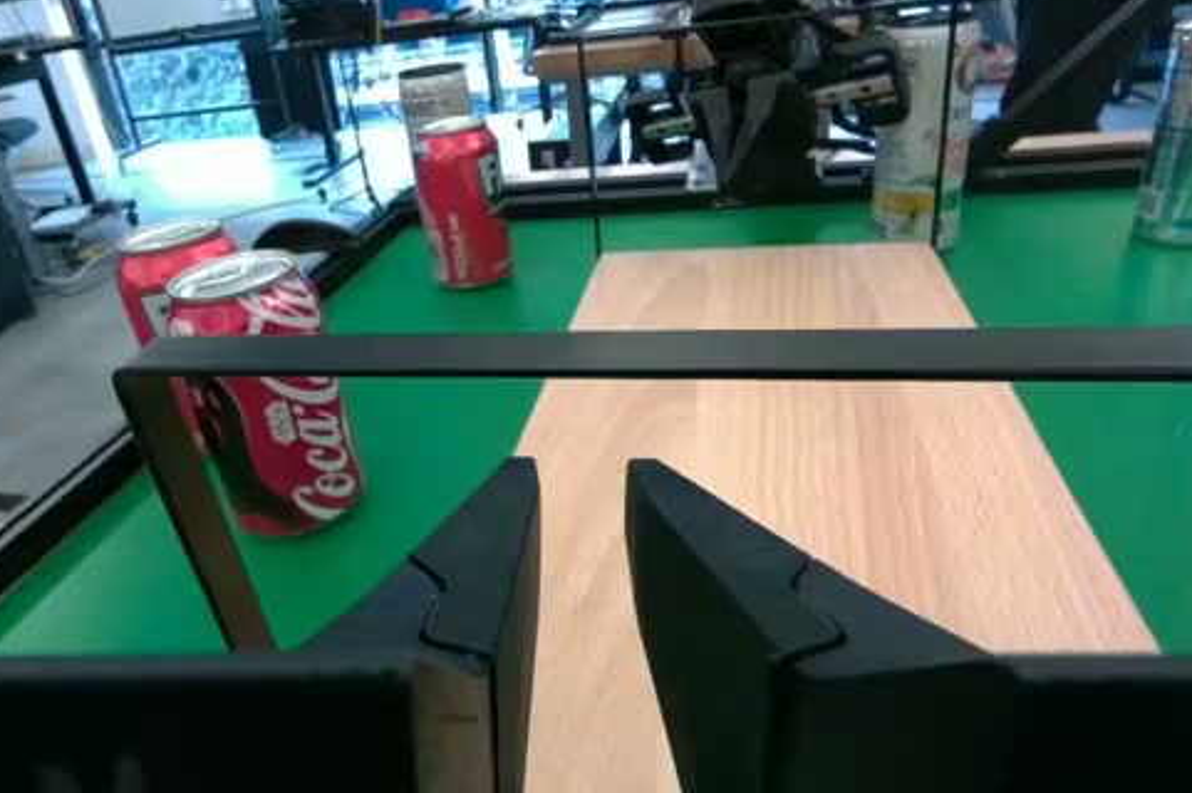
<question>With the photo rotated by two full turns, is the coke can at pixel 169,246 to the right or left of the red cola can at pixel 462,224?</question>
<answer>Left</answer>
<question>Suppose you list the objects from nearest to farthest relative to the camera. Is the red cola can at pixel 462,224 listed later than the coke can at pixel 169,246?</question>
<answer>Yes</answer>
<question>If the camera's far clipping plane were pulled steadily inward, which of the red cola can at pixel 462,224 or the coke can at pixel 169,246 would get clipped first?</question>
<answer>The red cola can</answer>
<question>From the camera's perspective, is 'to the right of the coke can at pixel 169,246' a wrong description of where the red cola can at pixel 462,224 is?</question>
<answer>No</answer>
